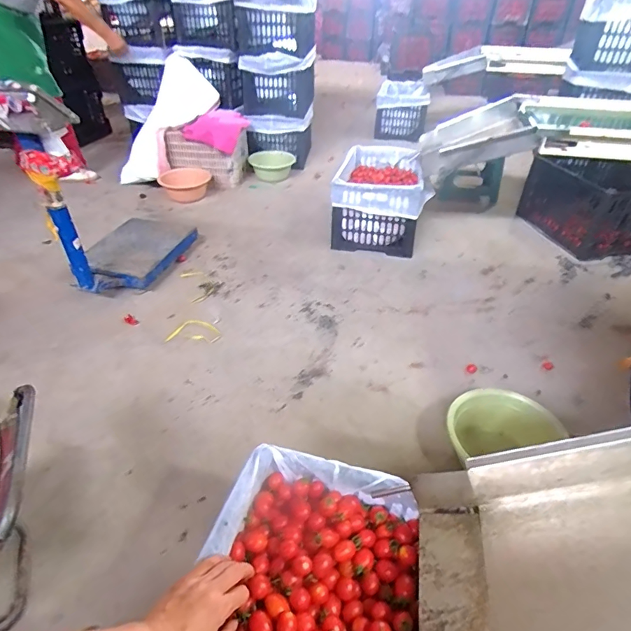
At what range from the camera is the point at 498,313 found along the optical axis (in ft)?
4.770

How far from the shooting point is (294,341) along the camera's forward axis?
1.332 meters

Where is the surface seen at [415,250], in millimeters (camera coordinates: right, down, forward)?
(408, -267, 1746)

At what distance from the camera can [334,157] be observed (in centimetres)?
258.8

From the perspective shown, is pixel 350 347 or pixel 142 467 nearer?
pixel 142 467

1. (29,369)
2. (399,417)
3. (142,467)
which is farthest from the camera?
(29,369)

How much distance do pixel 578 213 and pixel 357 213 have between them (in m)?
0.933

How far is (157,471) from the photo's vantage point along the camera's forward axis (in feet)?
3.208

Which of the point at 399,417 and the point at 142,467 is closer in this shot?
the point at 142,467

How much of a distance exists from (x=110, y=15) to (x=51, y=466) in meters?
2.345

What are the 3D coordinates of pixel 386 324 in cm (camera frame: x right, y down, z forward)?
(23.2, 3.1, 139.4)

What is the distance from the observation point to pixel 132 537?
0.870 meters

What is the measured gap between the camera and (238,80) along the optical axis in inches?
92.11

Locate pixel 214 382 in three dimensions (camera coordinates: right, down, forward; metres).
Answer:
(-0.283, 0.187, 1.196)

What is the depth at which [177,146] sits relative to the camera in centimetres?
214.3

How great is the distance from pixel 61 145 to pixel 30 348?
597 millimetres

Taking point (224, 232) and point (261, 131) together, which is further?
point (261, 131)

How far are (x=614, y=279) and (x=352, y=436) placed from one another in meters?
1.246

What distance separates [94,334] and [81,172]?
4.399ft

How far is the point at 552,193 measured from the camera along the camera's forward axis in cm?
189.0

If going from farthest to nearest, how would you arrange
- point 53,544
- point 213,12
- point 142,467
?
point 213,12 → point 142,467 → point 53,544

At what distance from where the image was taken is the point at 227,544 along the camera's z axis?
1.939 ft

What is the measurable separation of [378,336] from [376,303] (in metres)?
0.170
